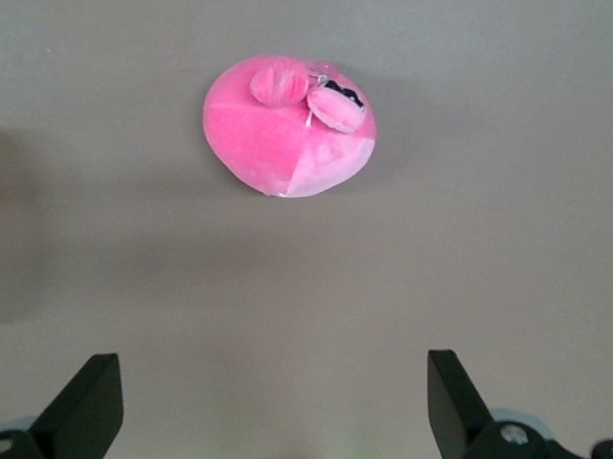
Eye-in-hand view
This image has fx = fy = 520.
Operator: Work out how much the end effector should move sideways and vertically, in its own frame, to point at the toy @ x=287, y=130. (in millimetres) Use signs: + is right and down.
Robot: [-8, -60]
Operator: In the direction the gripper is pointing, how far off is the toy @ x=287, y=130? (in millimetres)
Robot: 339
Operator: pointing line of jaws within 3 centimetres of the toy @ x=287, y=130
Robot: no
